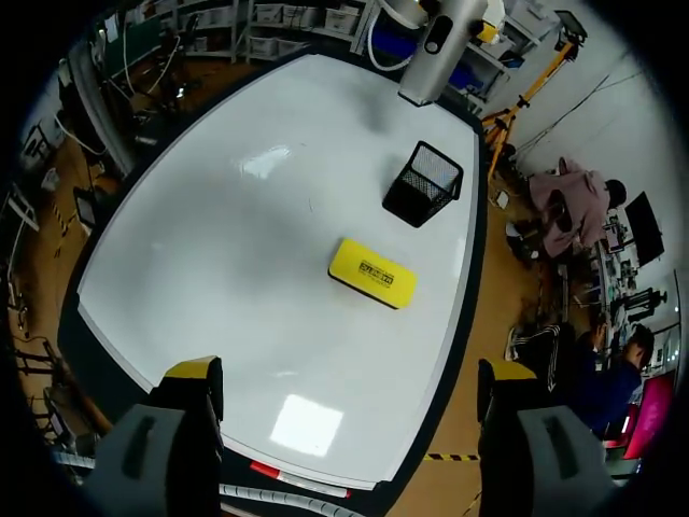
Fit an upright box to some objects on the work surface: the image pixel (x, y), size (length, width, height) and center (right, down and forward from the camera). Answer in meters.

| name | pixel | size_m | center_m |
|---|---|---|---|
| black mesh pen holder | [430, 180] | [0.085, 0.083, 0.099] | [0.118, -0.105, 0.311] |

